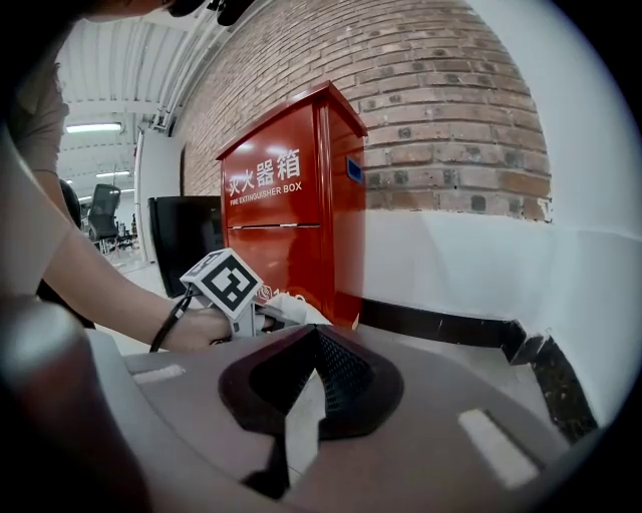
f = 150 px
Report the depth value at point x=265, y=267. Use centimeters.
around 30.4 centimeters
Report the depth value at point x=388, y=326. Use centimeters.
around 38.2 centimeters
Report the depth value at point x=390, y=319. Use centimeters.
around 37.6 centimeters
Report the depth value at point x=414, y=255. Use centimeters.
around 34.5 centimeters
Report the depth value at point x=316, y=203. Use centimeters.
around 21.0 centimeters
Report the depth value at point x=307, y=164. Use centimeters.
around 20.2 centimeters
